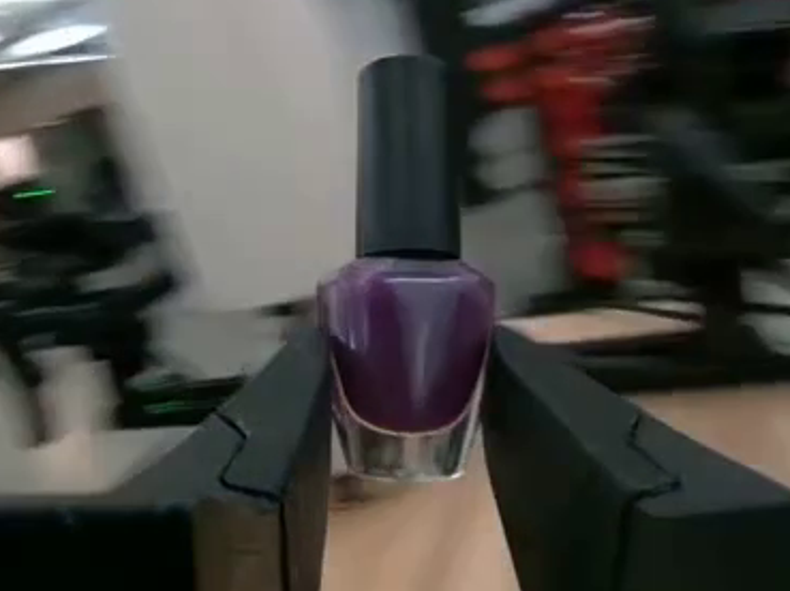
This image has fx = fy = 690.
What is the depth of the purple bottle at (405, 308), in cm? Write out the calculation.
Real size ~ 6.0 cm
Opposite edges: (405, 56), (405, 478)
Size in the image = 478 - 56 = 422 px
Distance = focal length * real size / size in the image = 690 * 6.0 / 422 = 9.8 cm
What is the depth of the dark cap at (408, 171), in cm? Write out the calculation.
Real size ~ 2.9 cm
Opposite edges: (408, 56), (408, 255)
Size in the image = 255 - 56 = 199 px
Distance = focal length * real size / size in the image = 690 * 2.9 / 199 = 10.1 cm
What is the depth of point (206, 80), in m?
0.432
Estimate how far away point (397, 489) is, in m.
0.511
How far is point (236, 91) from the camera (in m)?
0.434
